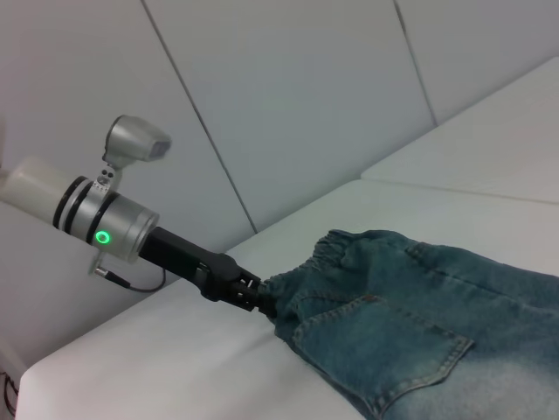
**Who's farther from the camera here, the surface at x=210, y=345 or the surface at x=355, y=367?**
The surface at x=210, y=345.

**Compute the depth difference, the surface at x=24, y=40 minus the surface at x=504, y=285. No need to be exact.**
About 244 mm.

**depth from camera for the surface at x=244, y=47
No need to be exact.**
About 813 mm.

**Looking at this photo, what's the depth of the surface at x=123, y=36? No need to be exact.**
About 744 mm.

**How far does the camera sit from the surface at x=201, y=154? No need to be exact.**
About 822 mm.

